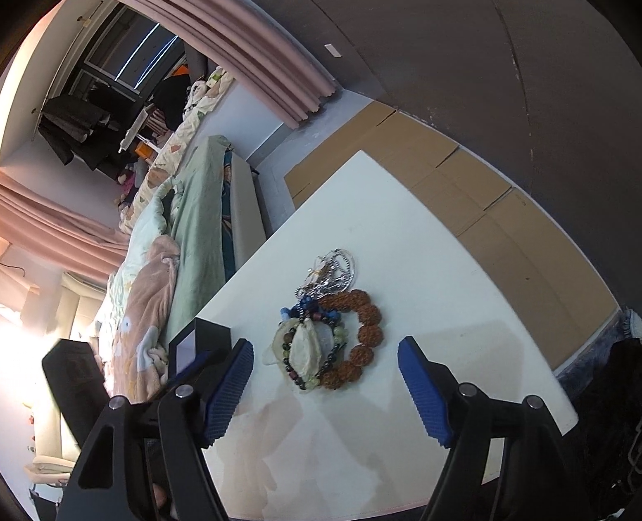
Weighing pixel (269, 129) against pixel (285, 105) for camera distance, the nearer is pixel (285, 105).
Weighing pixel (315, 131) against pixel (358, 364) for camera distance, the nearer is pixel (358, 364).
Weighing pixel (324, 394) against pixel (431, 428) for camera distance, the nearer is pixel (431, 428).
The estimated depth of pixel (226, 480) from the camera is 233mm.
